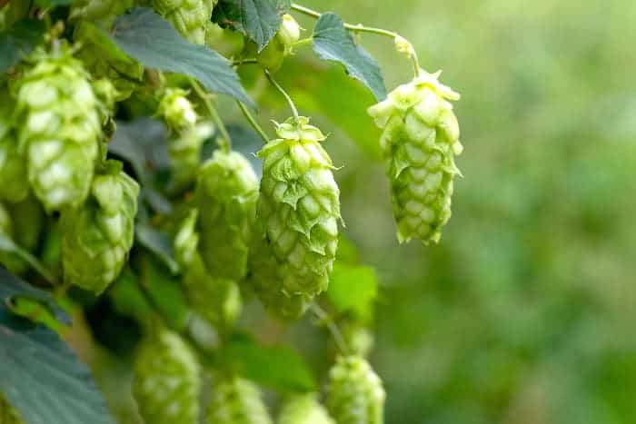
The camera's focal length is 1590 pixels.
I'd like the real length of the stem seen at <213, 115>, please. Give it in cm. 2.2
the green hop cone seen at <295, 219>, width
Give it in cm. 1.9
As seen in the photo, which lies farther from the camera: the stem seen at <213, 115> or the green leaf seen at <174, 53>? stem
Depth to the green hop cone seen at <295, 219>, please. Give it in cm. 37.2
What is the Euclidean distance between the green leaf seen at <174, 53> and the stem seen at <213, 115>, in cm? 9.8
